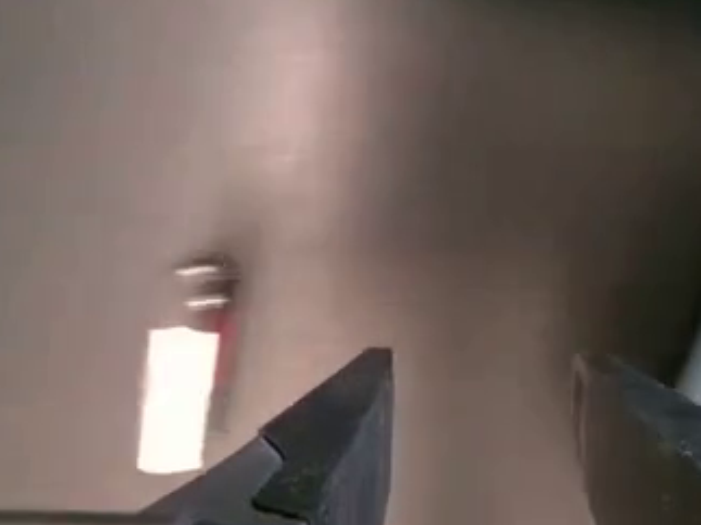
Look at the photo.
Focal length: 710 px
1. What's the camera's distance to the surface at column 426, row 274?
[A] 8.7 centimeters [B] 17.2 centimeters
B
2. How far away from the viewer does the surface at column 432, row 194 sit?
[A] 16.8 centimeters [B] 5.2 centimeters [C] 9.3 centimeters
A
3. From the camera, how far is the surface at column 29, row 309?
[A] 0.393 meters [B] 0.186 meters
B
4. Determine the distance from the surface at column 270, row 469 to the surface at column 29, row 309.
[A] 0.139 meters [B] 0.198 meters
A
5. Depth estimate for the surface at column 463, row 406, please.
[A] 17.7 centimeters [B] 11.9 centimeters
A
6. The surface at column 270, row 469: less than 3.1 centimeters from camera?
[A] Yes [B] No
B
